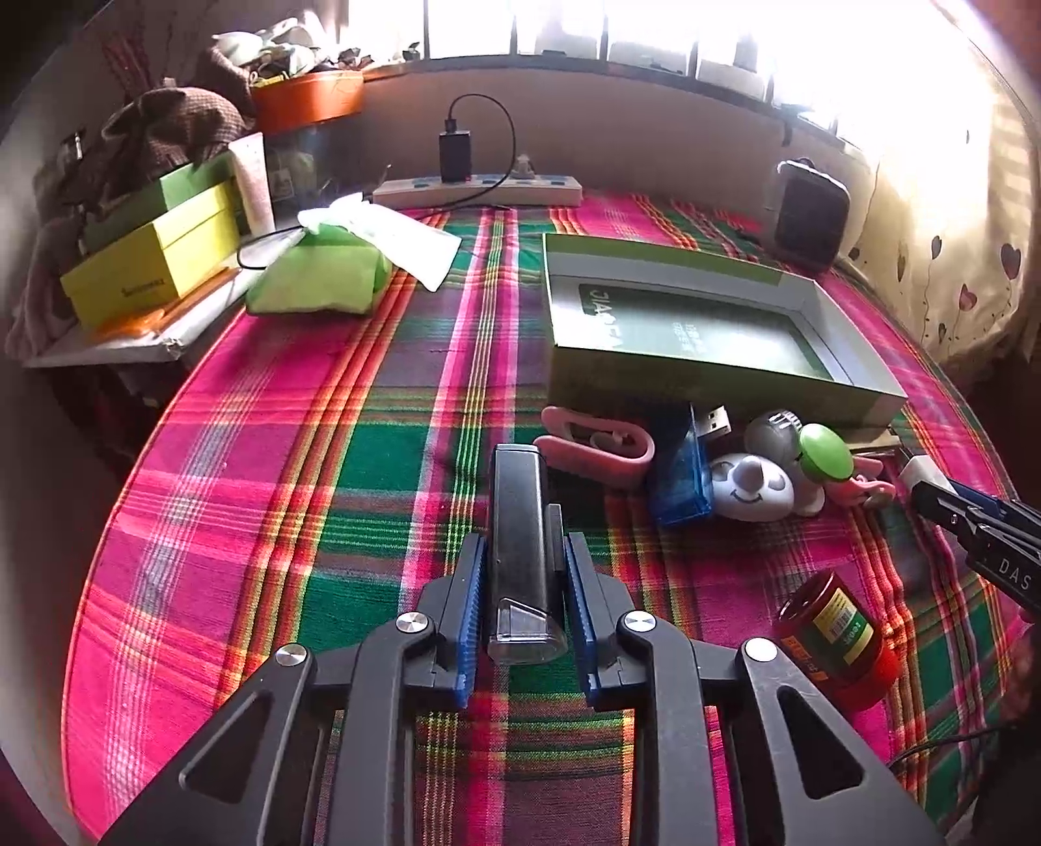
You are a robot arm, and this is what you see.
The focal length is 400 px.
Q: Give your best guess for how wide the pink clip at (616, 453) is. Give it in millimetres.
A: 26mm
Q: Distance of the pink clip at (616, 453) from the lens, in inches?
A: 6.3in
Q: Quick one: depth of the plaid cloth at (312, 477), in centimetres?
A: 16.3cm
